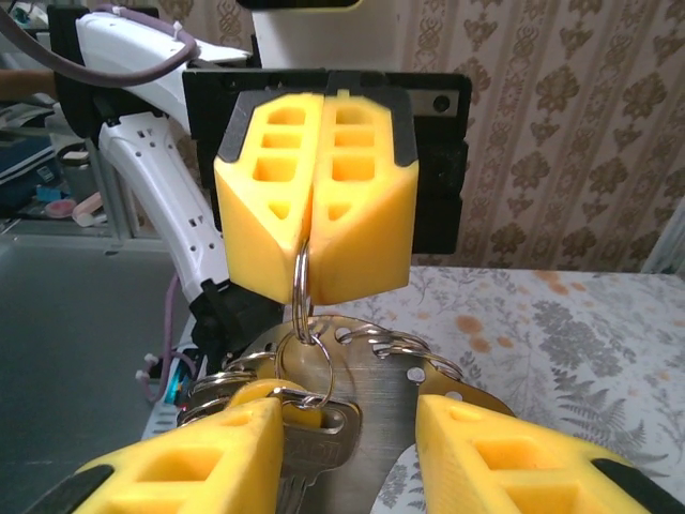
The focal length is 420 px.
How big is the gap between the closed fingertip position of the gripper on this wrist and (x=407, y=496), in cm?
37.2

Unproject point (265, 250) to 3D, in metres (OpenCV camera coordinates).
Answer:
(-0.017, -0.001, 0.091)

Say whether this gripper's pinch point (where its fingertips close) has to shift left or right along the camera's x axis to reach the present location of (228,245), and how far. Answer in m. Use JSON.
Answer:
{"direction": "left", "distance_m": 0.031}

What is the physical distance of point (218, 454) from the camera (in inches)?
2.73

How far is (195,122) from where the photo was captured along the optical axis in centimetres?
14.9

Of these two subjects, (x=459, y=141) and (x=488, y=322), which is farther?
(x=488, y=322)

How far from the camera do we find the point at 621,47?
0.61 m

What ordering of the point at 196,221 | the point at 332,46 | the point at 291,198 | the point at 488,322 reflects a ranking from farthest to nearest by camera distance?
the point at 488,322 → the point at 196,221 → the point at 332,46 → the point at 291,198

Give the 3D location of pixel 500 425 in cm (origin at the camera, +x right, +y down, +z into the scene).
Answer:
(2.8, 3.0, 7.4)

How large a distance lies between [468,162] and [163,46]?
0.52 m

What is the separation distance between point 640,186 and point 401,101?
803 mm

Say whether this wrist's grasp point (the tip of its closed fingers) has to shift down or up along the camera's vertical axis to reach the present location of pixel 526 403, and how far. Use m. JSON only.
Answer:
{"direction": "down", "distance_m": 0.142}

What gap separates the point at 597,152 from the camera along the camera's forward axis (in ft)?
2.29

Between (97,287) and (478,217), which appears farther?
(478,217)

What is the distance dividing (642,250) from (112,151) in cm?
91.6

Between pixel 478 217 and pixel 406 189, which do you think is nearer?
pixel 406 189

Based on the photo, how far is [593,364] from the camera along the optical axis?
0.56 metres

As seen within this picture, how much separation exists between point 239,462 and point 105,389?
0.51 m

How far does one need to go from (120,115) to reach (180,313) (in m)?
0.29

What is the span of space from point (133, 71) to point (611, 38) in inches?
25.25

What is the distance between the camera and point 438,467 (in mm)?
77

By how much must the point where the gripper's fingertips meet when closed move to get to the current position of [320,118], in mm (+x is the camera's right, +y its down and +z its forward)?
(-8, -74, 23)

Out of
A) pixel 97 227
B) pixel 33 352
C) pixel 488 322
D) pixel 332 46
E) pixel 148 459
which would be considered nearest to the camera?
pixel 148 459

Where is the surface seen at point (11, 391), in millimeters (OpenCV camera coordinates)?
(-378, 152, 468)

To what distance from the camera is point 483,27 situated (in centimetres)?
59.0

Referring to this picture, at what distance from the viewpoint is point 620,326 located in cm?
63.1

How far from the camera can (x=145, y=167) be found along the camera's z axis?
409mm
